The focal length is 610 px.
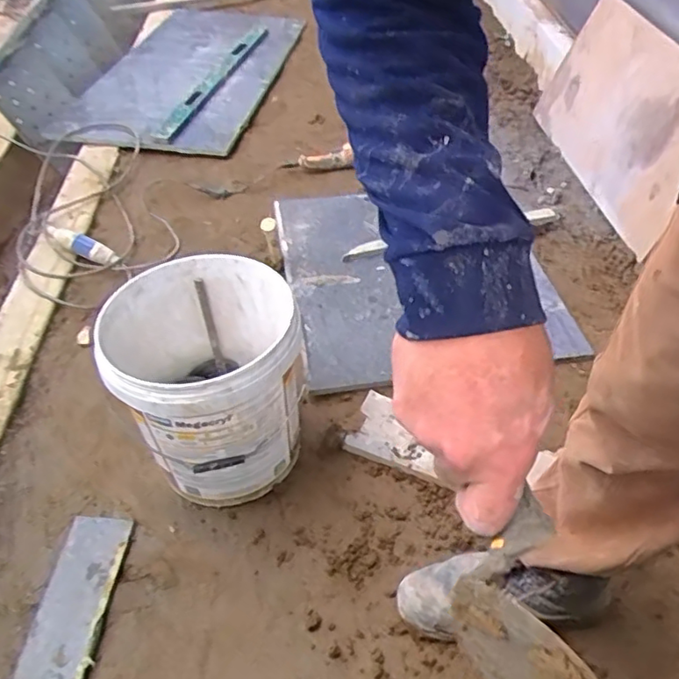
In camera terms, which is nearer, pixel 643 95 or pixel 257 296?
pixel 257 296

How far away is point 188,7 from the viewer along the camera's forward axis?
2.393 metres

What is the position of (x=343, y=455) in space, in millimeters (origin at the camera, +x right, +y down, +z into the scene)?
(7, 205, 1072)

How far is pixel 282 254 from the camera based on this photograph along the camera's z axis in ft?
4.516

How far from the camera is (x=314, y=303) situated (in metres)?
1.302

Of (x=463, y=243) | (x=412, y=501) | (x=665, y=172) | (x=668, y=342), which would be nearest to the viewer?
(x=463, y=243)

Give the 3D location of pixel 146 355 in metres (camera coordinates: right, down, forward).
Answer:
(-0.319, 0.027, 1.002)

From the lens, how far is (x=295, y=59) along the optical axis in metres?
2.141

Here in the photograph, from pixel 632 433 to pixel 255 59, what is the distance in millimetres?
1901

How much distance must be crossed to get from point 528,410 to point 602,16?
175.1 cm

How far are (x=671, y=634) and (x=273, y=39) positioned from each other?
7.078 ft

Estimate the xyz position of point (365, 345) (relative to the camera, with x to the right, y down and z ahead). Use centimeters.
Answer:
(5.1, 1.1, 119.8)

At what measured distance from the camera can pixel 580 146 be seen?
5.399 feet

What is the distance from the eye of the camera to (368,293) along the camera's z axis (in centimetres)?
132.2

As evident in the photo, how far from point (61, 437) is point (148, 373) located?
0.879 feet

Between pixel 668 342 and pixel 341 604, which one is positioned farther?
pixel 341 604

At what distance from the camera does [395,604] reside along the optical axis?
0.904 meters

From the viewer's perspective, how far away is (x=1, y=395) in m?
1.166

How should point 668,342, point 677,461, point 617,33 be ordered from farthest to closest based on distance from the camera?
point 617,33 > point 677,461 > point 668,342

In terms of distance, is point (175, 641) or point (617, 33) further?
point (617, 33)

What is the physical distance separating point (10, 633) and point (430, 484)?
68.2 centimetres

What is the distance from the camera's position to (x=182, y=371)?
1080 mm

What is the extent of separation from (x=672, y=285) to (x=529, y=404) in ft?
1.071
